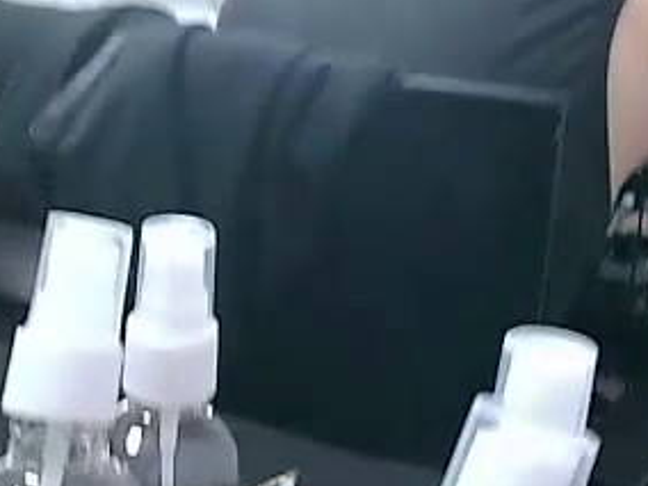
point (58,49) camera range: 67.2 cm
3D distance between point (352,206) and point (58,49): 20.6 cm
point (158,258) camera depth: 24.4 cm
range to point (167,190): 66.6 cm
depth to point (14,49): 68.6 cm
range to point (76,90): 65.8 cm
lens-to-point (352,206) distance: 67.6 cm
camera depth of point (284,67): 66.6 cm
